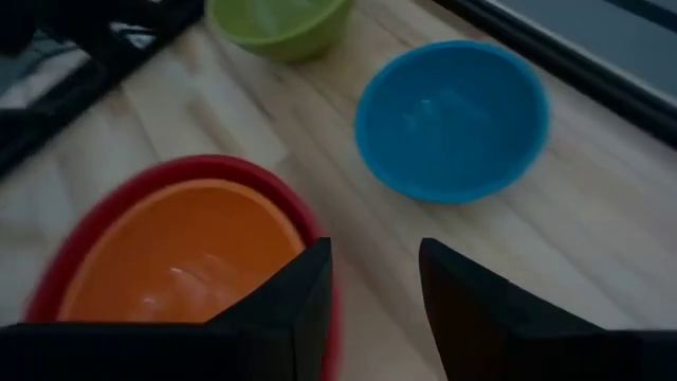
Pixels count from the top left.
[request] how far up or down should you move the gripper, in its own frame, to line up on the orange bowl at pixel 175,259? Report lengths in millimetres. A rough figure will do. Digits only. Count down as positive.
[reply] 112
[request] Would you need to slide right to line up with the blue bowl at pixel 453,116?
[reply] yes
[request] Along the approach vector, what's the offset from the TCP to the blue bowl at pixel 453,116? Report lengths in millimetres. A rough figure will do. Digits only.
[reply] 253
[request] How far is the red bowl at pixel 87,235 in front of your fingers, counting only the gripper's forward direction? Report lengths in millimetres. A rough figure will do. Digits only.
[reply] 171
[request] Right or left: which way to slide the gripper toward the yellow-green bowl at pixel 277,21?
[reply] left
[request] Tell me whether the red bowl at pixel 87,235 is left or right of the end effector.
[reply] left
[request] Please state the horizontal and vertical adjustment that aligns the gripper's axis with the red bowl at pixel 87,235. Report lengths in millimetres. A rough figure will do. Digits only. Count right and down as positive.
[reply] [-234, 85]
